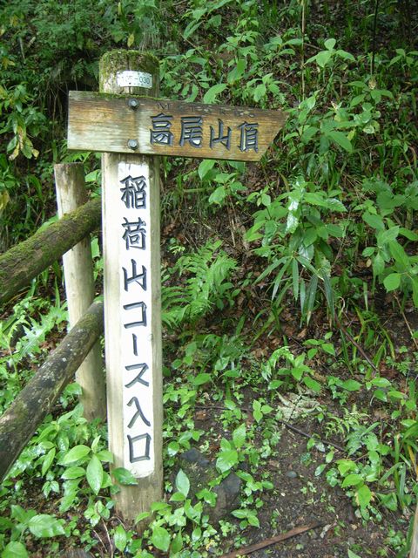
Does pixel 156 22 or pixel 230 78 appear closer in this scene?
pixel 230 78

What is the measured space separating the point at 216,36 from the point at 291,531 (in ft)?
16.3

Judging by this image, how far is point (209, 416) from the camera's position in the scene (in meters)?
2.91

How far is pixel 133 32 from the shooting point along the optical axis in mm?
4441

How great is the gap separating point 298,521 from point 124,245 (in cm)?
167

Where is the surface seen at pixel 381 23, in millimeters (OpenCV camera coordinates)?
(2225, -3289, 5758)

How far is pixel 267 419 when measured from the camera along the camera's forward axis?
2844mm

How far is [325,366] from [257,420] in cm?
83

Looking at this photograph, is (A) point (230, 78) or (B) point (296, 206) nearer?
(B) point (296, 206)

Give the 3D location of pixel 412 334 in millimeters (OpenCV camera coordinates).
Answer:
(1445, 393, 3180)

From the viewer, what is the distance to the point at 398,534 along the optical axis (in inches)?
89.5

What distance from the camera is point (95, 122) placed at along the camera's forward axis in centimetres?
180

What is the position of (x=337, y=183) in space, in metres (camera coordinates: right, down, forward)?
(1.10, -0.82, 3.83)

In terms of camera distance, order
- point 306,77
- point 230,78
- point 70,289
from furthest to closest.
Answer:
1. point 306,77
2. point 230,78
3. point 70,289

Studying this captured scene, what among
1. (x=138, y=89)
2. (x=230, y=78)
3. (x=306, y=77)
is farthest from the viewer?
(x=306, y=77)

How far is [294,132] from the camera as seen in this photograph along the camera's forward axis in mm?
3398

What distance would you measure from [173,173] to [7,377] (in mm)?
2484

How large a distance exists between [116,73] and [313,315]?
233 centimetres

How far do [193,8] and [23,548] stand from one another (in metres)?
4.85

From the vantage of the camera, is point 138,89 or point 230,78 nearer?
point 138,89

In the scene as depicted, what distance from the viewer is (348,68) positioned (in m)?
4.96

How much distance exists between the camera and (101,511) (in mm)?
2201

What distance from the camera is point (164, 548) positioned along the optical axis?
6.63ft
